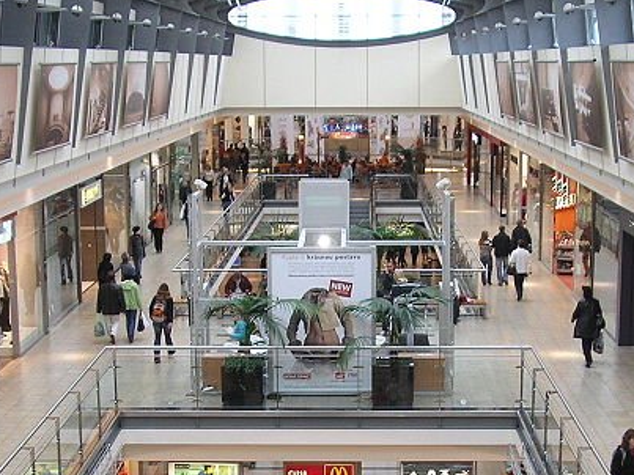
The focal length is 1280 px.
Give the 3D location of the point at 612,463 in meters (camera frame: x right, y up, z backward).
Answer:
(2.85, -2.17, -12.19)

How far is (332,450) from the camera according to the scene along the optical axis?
667 inches

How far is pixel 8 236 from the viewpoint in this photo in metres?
20.5

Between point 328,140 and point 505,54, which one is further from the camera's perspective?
point 328,140

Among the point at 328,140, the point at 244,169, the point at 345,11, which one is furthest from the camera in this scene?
the point at 328,140

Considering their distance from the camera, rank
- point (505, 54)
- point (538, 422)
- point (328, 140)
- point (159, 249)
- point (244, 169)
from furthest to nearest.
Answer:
point (328, 140) > point (244, 169) > point (159, 249) > point (505, 54) > point (538, 422)

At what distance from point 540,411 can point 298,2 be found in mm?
28199

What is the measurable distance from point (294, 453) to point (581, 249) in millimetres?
10443

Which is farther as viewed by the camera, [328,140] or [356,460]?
[328,140]

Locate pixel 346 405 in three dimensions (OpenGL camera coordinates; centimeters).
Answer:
(39, -219, -1664)

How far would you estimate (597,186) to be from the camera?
61.2ft

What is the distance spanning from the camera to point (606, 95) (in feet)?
52.3

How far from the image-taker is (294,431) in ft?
54.7

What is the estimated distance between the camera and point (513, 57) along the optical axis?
25.3 meters

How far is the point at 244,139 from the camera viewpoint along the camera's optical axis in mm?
66587

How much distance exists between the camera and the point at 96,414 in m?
15.5

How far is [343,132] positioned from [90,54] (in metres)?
51.3

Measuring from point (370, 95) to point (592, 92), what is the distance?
26.5 m

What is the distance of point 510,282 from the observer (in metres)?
27.4

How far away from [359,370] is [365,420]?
670 mm

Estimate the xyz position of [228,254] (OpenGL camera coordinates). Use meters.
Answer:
(-1.72, -0.33, -25.05)

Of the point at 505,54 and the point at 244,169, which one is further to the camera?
the point at 244,169

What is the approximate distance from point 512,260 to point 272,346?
9731 millimetres
